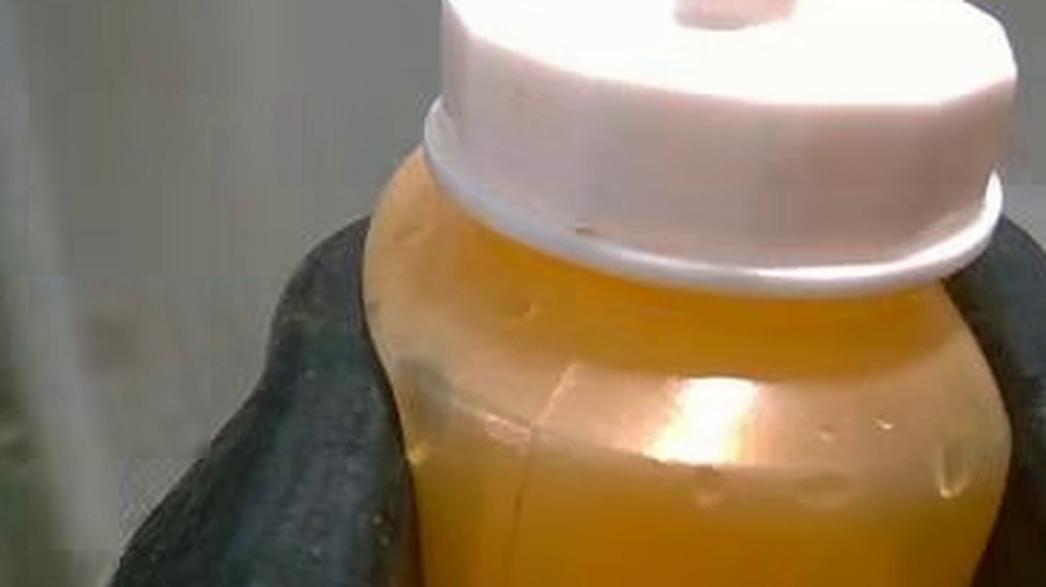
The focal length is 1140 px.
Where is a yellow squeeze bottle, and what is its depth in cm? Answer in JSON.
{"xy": [699, 403], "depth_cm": 5.8}
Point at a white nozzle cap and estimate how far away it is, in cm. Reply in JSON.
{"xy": [725, 104], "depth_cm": 5.5}
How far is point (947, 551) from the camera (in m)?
0.06
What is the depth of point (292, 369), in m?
0.07
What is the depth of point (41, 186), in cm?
23.8
